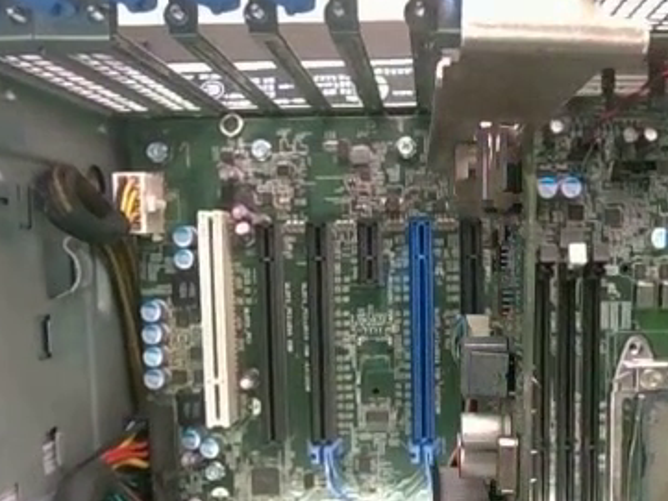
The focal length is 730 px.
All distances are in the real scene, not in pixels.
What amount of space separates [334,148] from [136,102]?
75mm

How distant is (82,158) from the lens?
11.24 inches

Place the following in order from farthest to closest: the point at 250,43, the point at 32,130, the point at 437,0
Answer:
the point at 32,130, the point at 250,43, the point at 437,0

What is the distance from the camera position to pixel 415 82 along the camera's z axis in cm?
24.8

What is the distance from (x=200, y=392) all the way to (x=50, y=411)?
6.5 centimetres

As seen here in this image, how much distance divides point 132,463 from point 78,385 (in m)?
0.04

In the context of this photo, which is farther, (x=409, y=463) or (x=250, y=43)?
(x=409, y=463)

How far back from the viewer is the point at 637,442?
28.1 centimetres

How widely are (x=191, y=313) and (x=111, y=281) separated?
0.107 ft

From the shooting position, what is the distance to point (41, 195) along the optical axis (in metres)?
0.25

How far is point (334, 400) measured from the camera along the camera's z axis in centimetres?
29.4

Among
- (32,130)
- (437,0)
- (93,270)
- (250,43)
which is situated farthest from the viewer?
(93,270)

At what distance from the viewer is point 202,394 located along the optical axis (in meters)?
0.30

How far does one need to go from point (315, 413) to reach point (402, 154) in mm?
110

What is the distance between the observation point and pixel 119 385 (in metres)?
0.30

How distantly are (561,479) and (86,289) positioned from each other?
0.20 m

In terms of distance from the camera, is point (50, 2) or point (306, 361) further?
point (306, 361)

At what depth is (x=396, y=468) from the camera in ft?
0.97

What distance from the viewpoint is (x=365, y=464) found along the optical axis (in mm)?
296

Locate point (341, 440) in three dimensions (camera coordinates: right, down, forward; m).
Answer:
(0.003, 0.079, 0.298)

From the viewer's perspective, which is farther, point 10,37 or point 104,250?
point 104,250

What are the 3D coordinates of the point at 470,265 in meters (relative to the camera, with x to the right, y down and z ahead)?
(0.054, 0.006, 0.284)

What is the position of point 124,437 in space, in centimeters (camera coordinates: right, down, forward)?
(-7.7, 7.0, 27.8)
